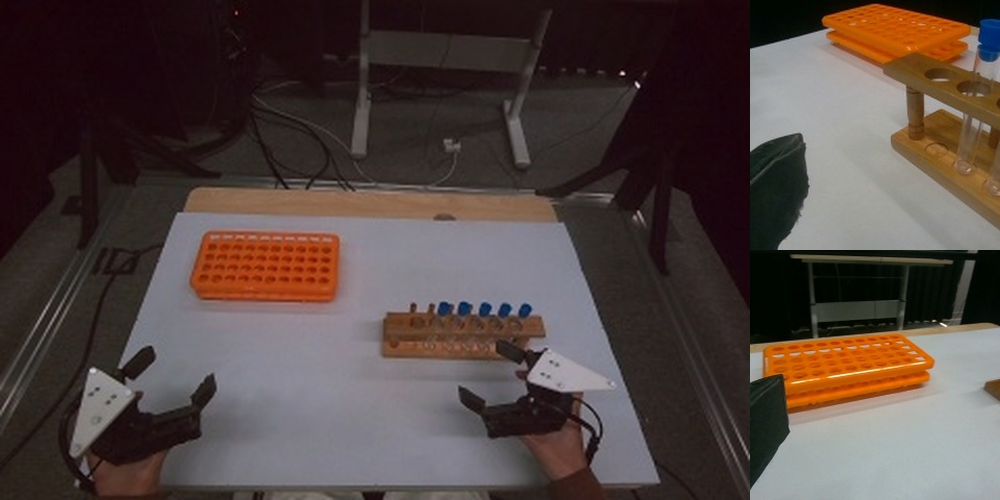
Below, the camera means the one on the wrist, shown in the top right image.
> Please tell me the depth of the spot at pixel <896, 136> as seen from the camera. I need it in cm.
25.3 cm.
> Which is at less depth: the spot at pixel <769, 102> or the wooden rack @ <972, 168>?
The wooden rack @ <972, 168>.
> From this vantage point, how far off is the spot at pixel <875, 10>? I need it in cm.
51.5 cm.
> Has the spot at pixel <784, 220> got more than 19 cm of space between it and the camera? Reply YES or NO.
NO.
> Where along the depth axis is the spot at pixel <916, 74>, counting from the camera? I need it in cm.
19.2 cm.
